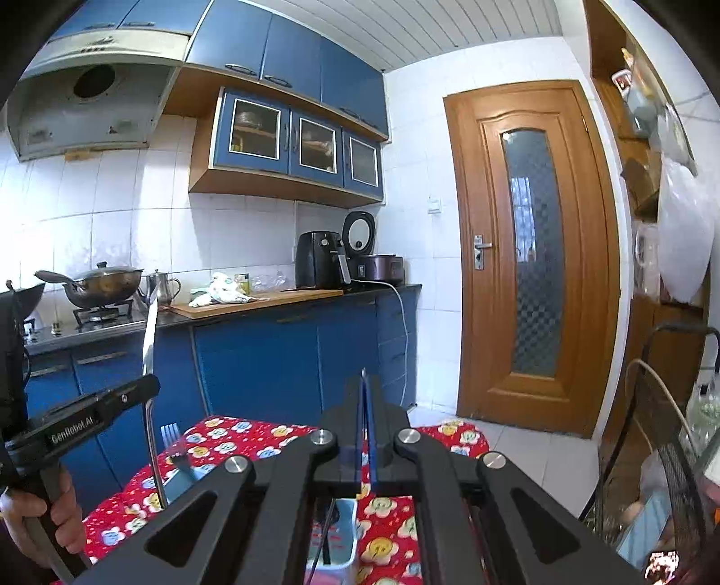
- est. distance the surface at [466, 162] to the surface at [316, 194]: 0.85 m.
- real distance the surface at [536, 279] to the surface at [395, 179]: 1.02 m.
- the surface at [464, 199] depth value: 1.32 m.
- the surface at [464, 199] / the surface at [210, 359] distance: 1.38 m.
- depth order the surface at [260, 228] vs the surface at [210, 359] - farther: The surface at [260, 228].
